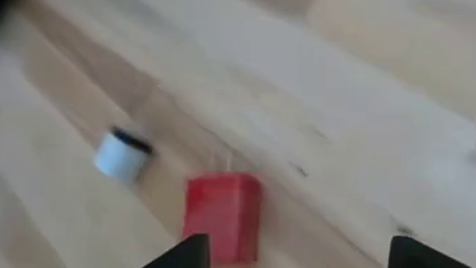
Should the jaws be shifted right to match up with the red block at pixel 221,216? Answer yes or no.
no
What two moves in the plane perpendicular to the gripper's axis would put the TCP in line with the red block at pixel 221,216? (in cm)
left 3.6 / down 6.0
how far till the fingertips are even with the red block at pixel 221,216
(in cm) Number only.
14.8
